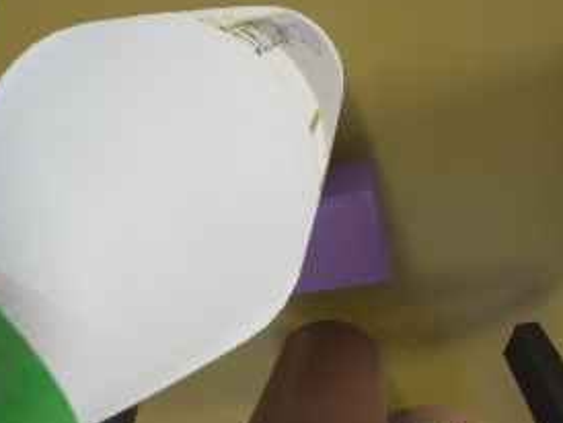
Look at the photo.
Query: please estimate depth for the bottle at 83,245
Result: about 37 millimetres
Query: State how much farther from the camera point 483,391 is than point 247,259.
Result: about 158 millimetres
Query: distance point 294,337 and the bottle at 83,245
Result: about 176 millimetres
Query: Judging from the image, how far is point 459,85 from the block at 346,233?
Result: about 66 millimetres
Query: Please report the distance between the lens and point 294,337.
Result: about 204 millimetres
